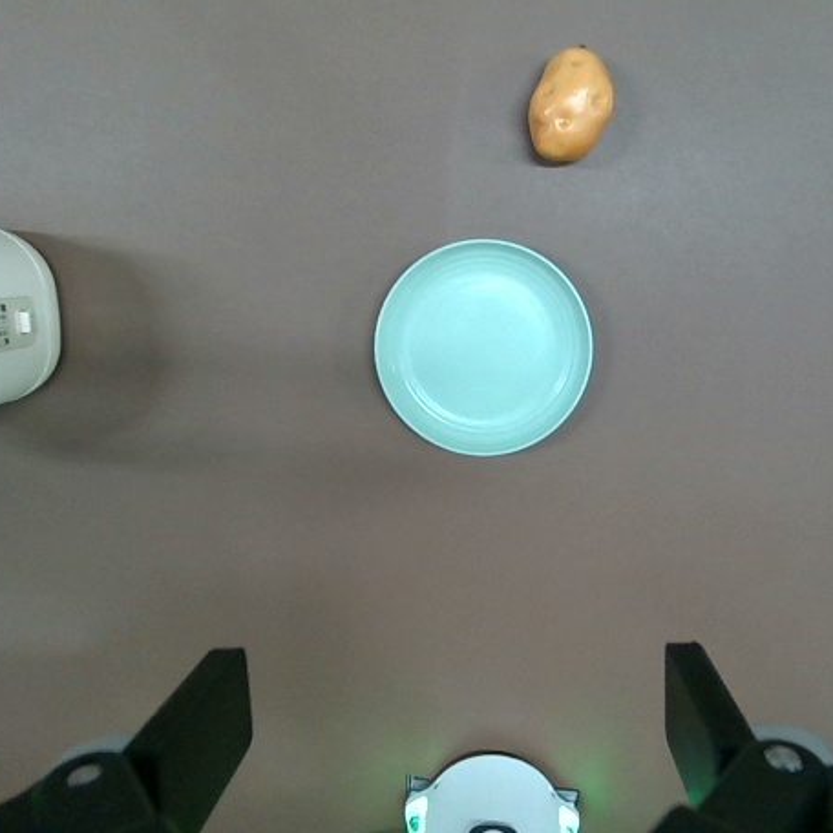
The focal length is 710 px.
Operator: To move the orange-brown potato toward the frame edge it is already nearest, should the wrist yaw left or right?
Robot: Left
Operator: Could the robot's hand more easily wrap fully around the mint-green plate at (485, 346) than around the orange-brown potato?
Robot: No
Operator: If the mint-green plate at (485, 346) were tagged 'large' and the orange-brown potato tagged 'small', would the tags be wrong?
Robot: No
